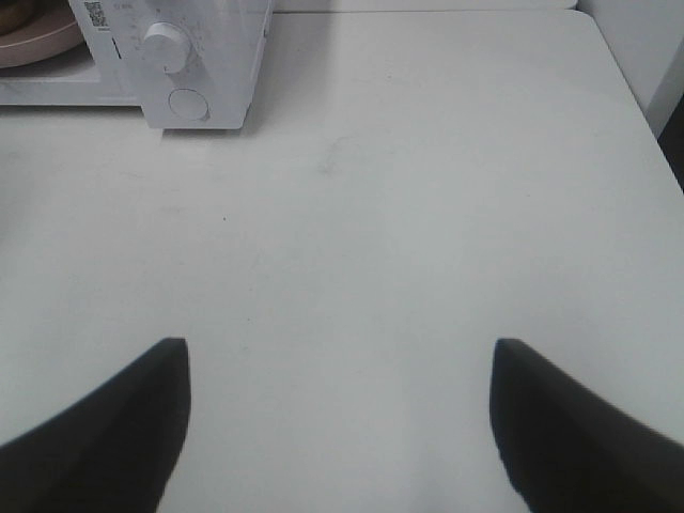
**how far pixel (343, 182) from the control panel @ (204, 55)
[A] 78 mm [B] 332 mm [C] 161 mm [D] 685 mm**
C

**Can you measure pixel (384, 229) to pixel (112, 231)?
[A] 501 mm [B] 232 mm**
B

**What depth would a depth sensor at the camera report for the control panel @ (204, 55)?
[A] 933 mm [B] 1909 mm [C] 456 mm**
C

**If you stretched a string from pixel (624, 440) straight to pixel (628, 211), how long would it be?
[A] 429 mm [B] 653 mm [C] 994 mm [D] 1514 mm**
A

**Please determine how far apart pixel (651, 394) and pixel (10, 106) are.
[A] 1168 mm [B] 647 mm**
B

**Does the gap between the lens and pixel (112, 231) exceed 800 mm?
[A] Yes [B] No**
B

